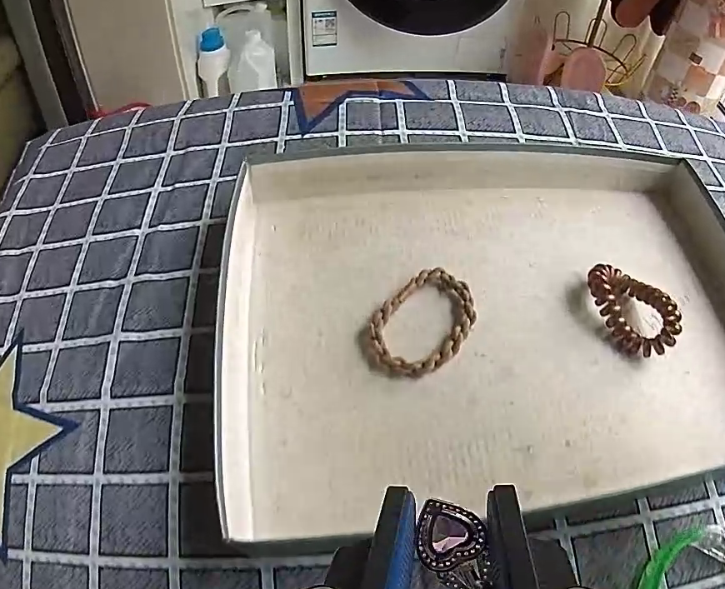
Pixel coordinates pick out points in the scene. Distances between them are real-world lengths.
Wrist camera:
- How far would I have to move to get from point column 676, row 356 to point column 561, row 566 in a straight line?
- ~20.9 cm
- how much behind point column 407, row 452 is point column 297, row 103
- ~16.0 cm
- In three-dimensional space, how far apart are point column 563, row 356 and point column 297, row 103?
- ~26.9 cm
- Give me the depth of point column 41, row 555.
- ~18.9 cm
- So how far is point column 41, row 555 from point column 407, row 452?
- ~18.8 cm
- How far into the scene is point column 561, row 566, counting from the camera?
- ~7.7 cm
- How far back from the lens is point column 676, row 356?
- ~23.7 cm
